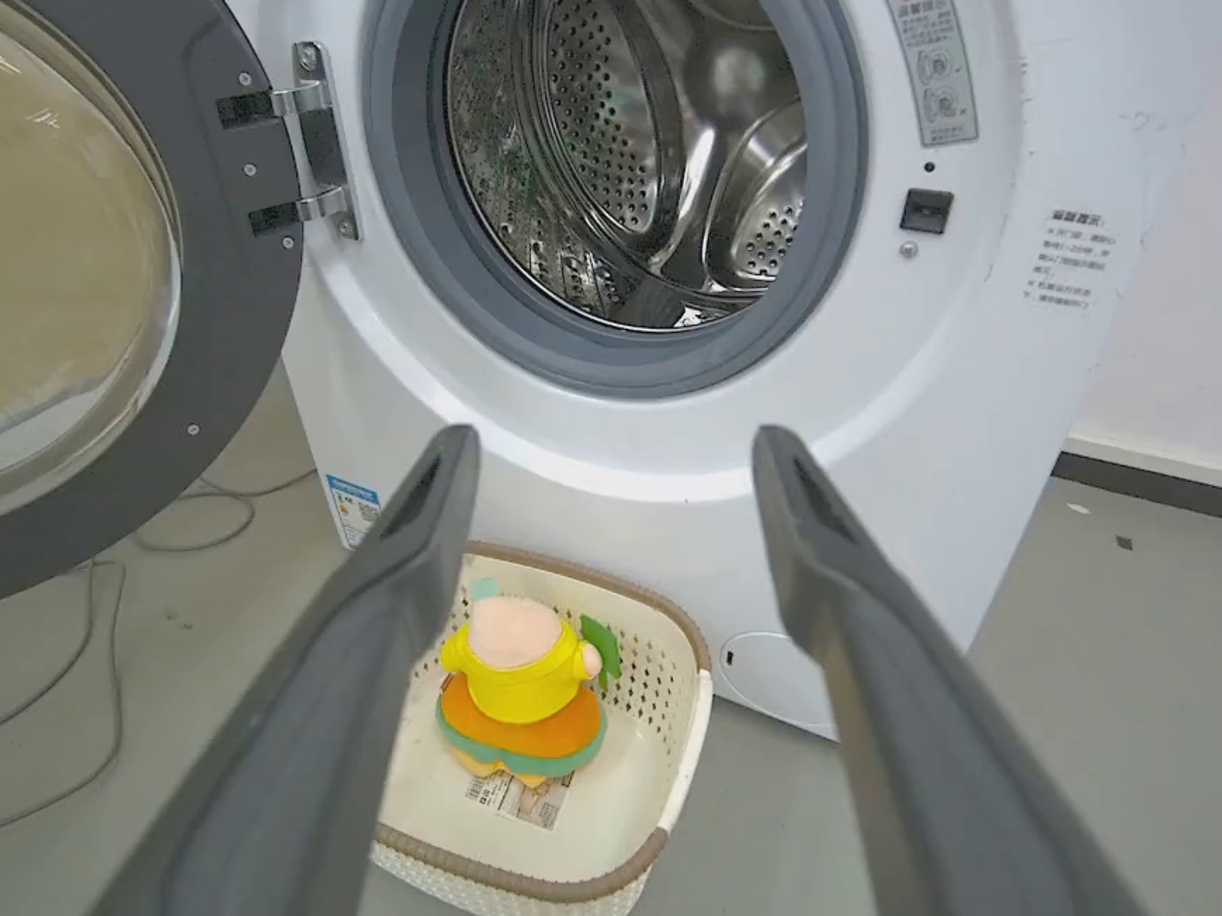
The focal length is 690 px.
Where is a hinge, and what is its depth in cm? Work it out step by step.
Pixel: (302, 101)
Edge pixels: (294, 47), (326, 219)
Apparent size = sqrt((326 - 294)^2 + (219 - 47)^2) = 175 px
Physical size: about 11.7 cm
Depth = focal length * physical size / apparent size = 690 * 11.7 / 175 = 46.1 cm
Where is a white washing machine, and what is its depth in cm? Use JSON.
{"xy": [690, 176], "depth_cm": 77.6}
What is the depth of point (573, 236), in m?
0.828
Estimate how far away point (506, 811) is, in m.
0.561
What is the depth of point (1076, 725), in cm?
61.8
